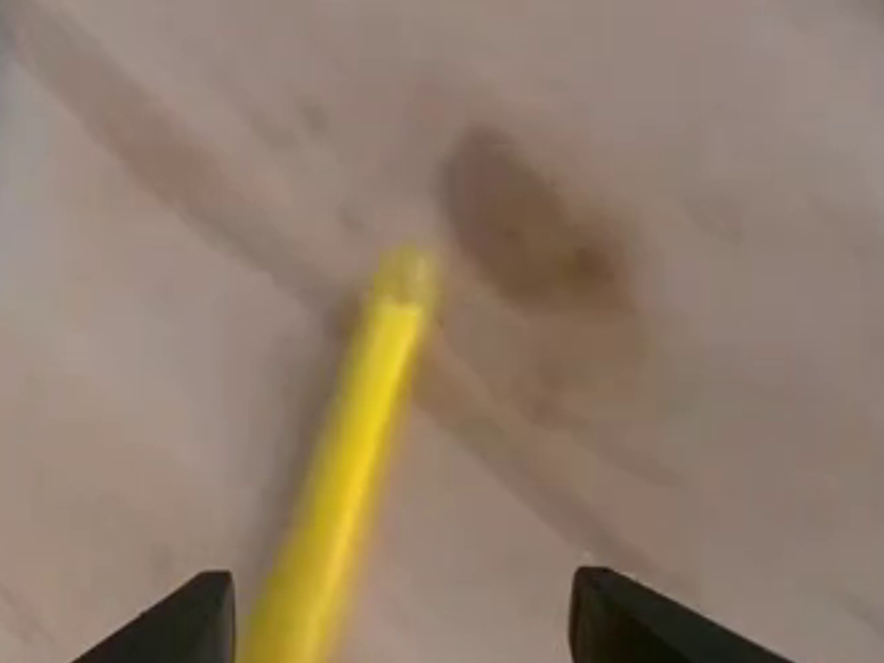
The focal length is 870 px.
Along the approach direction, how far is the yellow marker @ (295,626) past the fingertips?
0.030 metres or so.
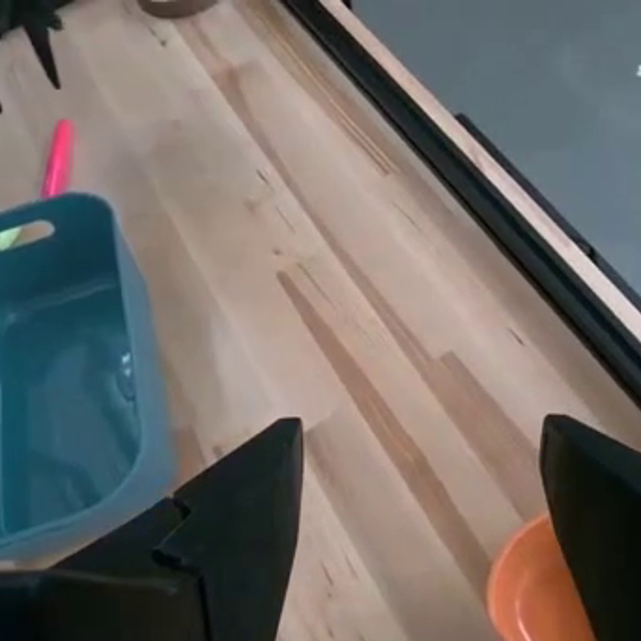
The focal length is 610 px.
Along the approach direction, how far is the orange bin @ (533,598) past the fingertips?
0.155 metres or so.
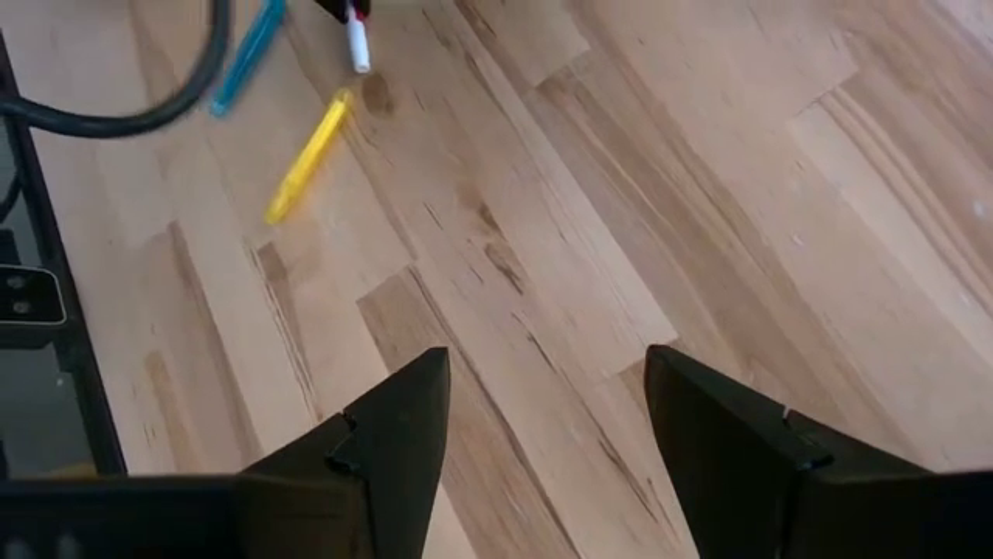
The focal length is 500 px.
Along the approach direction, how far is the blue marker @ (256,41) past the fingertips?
0.253 metres or so.
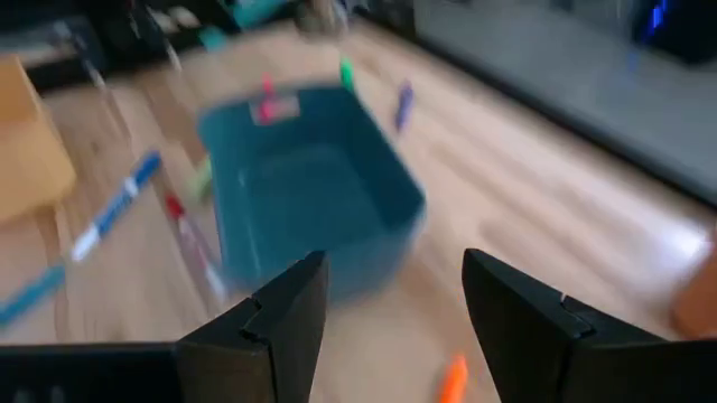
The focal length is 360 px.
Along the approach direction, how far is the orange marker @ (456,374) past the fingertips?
0.091 metres or so.
